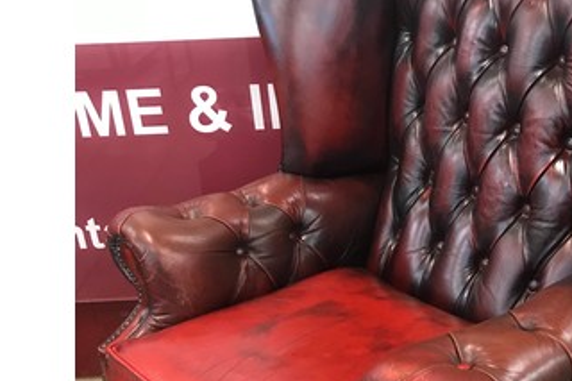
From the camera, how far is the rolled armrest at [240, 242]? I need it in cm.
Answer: Approx. 193.6 cm.
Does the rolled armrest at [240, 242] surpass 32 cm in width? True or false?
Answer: False.
